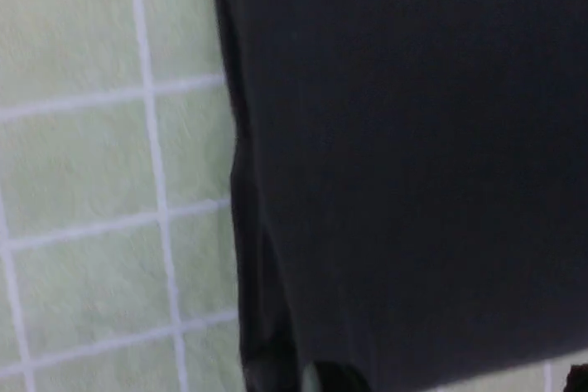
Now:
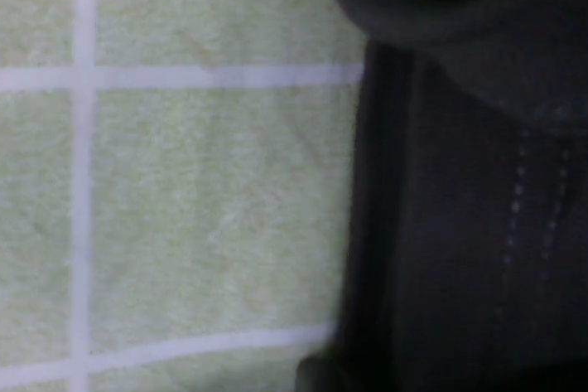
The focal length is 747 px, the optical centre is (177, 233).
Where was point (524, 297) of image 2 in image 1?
[377, 273]
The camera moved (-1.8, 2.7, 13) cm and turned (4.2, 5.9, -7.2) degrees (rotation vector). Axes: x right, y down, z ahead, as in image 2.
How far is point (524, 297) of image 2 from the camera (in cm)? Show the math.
In image 1: (377, 273)
Lens distortion: small
With the camera's turn undone = (377, 273) rotated by (-4.2, -5.9, 7.2) degrees = (288, 346)
Disparity in x = 288 - 524 = -236 px
Pixels from centre = 288 - 177 = 111 px
Depth = (focal length * move right - pixels from centre * move ahead) / disparity = (747 * (-1.8) - 111 * 13) / (-236) = (-1344.6 - 1443) / (-236) = -2787.6 / (-236) = 11.8 cm
